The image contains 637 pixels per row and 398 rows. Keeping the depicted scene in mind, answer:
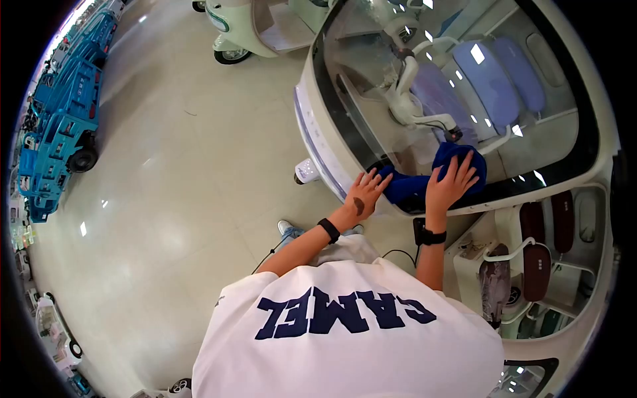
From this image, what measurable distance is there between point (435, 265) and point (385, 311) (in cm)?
25.5

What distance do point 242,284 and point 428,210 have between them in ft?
1.454

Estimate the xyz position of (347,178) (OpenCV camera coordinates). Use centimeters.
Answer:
(11.4, -8.7, 75.7)

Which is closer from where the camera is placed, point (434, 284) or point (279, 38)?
point (434, 284)

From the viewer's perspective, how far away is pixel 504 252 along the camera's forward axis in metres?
0.975

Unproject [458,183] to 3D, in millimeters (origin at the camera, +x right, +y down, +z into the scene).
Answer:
(306, -40, 361)

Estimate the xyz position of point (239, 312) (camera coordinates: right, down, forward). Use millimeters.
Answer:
(-123, 176, 274)

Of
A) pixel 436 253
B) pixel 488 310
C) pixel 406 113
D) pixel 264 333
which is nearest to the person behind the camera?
pixel 264 333

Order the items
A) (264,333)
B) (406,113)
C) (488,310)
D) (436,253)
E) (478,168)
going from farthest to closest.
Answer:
(488,310)
(406,113)
(436,253)
(478,168)
(264,333)

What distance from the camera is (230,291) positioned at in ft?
1.220

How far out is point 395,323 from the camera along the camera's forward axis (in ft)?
0.704

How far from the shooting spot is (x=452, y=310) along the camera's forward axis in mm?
237

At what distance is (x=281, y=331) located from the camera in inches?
8.76

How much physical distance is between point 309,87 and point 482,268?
1.547m

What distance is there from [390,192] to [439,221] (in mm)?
178

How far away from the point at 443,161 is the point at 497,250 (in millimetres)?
1316

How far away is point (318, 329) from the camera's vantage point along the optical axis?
208mm

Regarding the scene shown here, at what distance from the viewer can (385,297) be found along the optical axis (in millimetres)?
281

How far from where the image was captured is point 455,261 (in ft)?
4.286

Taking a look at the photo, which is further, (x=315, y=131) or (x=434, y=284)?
(x=315, y=131)

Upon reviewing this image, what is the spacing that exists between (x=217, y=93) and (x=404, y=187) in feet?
5.743

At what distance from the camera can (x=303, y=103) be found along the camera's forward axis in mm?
755

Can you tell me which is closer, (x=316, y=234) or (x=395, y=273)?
(x=395, y=273)
